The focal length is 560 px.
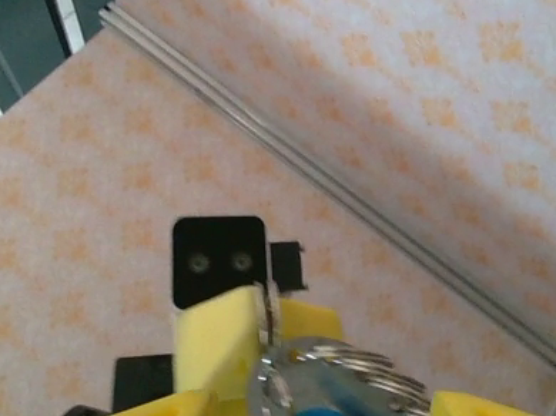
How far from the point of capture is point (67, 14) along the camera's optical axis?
2.666 meters

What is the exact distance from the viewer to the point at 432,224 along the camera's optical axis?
843 mm

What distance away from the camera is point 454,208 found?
775 millimetres

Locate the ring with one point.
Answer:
(341, 364)

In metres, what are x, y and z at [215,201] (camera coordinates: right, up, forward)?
(-0.096, 0.010, 0.889)

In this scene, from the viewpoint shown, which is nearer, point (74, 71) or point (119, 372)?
point (119, 372)

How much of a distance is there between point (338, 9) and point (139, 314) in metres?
0.501

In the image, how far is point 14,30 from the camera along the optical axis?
2.799m

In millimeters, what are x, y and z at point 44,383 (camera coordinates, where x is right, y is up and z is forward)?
(-311, -236, 772)

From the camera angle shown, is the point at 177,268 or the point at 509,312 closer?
the point at 177,268

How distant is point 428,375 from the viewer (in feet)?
2.790

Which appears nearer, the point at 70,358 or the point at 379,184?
the point at 70,358

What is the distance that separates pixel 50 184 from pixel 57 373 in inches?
10.86

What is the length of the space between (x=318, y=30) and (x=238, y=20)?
0.465 feet

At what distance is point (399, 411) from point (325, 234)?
0.775 meters

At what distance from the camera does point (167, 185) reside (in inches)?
34.89

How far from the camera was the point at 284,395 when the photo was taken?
0.138 metres

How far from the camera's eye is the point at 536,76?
516 mm
